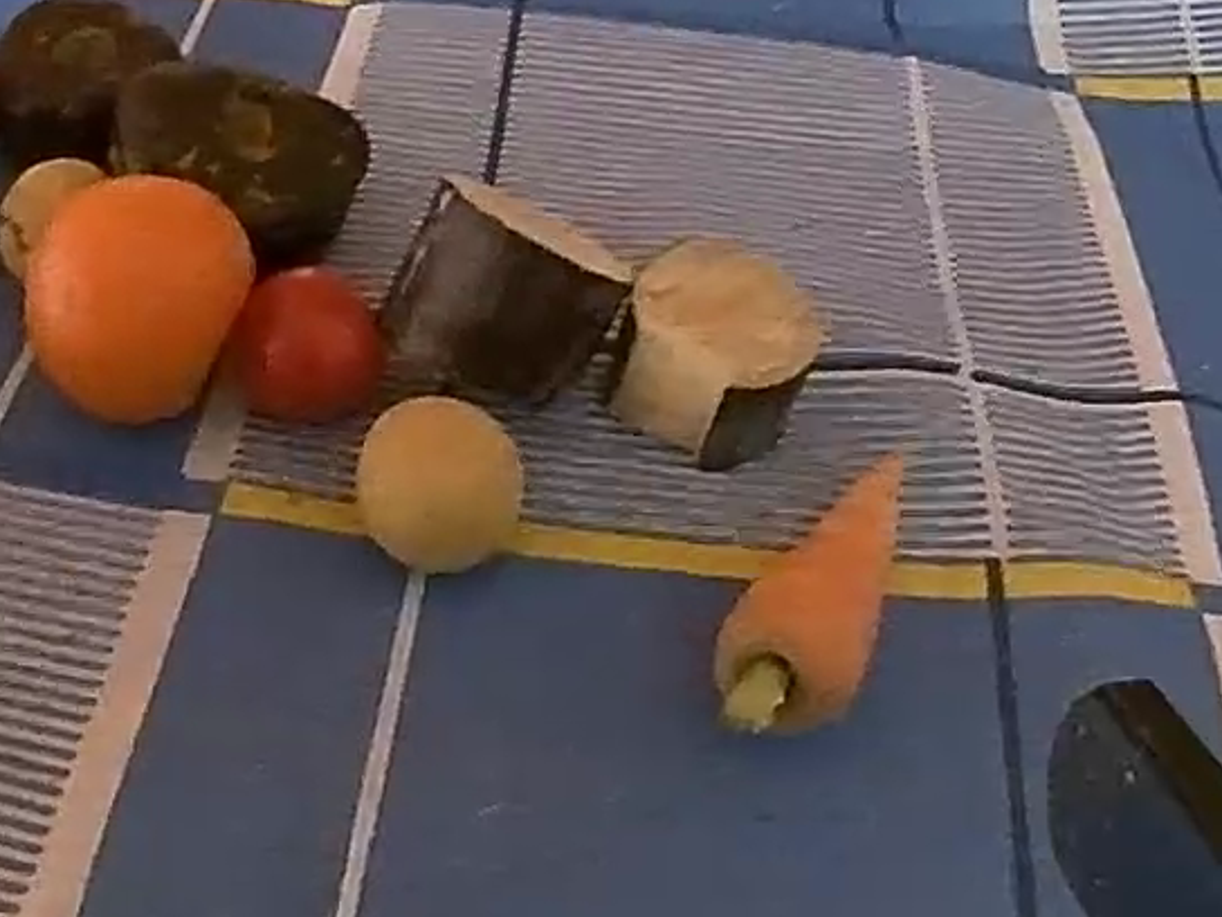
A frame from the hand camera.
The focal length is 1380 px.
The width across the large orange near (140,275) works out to 0.034 meters.
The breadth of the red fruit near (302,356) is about 0.025 meters.
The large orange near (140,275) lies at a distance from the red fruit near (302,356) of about 0.029 meters.
